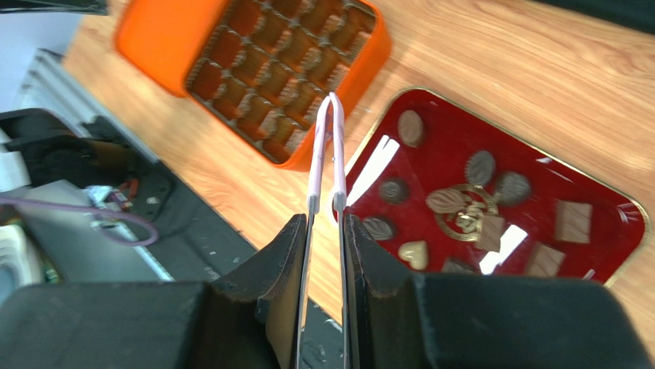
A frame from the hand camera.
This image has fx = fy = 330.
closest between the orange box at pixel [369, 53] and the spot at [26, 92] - The orange box at pixel [369, 53]
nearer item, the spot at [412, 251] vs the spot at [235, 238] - The spot at [412, 251]
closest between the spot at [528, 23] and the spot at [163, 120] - The spot at [528, 23]
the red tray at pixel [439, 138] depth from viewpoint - 0.333 m
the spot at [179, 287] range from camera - 0.033 m
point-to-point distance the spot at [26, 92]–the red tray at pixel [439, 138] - 0.732 m
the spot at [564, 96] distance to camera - 0.295 m
